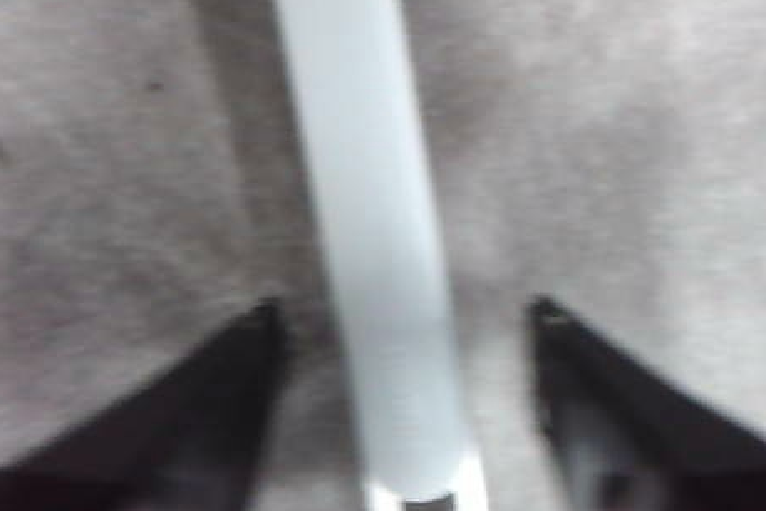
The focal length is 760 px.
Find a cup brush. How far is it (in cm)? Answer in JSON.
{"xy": [361, 186], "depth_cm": 12.1}
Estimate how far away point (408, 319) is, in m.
0.124
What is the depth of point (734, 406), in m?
0.143
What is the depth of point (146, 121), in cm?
13.4
